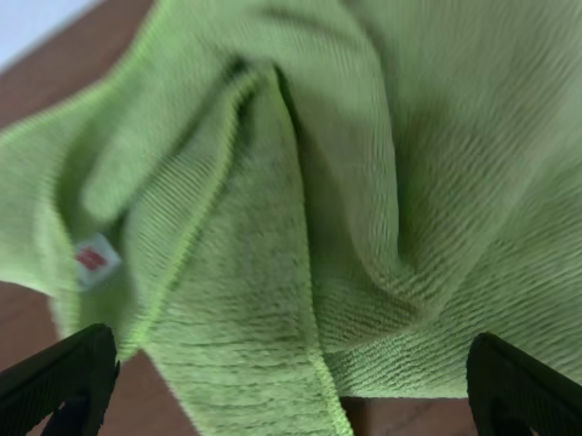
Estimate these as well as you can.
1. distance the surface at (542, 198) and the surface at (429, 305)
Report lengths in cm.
~4.8cm.
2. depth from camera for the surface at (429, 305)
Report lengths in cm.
~11.7cm.
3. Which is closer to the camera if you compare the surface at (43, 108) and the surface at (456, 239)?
The surface at (456, 239).
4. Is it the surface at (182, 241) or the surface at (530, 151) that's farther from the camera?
The surface at (182, 241).
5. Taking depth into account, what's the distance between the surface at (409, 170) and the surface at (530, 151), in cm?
~3.2cm.
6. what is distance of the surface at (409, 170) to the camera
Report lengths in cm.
~12.1cm.
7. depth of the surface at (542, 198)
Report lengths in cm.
~11.9cm.
